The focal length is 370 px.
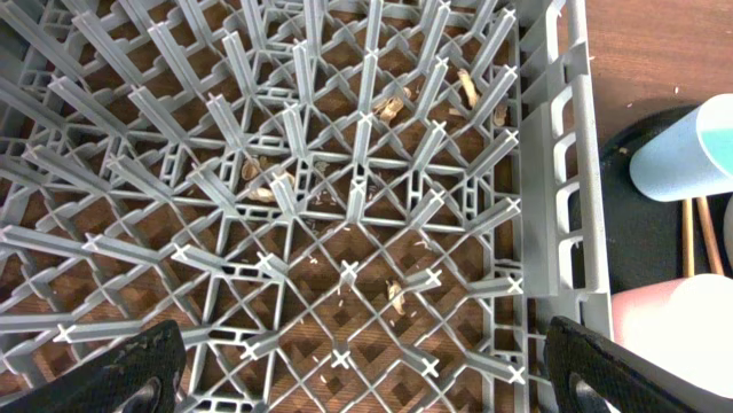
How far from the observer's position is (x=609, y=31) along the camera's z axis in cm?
41.5

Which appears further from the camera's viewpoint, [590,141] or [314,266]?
[314,266]

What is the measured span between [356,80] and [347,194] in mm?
116

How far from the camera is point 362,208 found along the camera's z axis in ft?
0.962

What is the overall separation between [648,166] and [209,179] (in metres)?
0.378

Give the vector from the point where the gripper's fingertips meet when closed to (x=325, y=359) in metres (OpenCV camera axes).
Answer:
(-0.032, 0.085, 0.195)

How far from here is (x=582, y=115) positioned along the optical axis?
26.7 centimetres

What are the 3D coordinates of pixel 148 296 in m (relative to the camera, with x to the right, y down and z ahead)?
(-0.177, 0.072, 0.299)

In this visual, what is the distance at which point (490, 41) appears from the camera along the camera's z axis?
1.053 feet

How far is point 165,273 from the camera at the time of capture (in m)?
0.297

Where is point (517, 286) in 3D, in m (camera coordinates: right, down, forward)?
(0.101, 0.053, 0.251)

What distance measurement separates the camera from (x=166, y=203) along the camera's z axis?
31.5 centimetres

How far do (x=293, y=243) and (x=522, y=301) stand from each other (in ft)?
0.658

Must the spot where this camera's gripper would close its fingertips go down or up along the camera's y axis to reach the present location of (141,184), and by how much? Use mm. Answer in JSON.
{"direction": "up", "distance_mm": 51}

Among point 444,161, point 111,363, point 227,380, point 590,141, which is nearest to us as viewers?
point 111,363

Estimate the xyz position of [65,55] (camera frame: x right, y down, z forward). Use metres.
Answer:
(-0.265, -0.133, 0.323)

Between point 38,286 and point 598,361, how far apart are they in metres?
0.365

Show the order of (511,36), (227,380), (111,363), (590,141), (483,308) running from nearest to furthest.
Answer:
1. (111,363)
2. (590,141)
3. (227,380)
4. (483,308)
5. (511,36)

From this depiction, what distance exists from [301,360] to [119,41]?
337 millimetres

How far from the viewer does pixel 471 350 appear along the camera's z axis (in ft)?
0.999

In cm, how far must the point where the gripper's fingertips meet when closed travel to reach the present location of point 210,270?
22.0

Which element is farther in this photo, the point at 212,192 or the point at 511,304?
the point at 511,304

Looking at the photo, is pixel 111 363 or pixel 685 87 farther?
pixel 685 87

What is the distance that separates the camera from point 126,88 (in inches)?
13.24

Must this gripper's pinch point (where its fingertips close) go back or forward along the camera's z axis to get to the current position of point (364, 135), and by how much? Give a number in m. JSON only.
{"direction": "forward", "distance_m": 0.186}

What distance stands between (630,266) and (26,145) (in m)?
0.542

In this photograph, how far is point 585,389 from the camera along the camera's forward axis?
82 millimetres
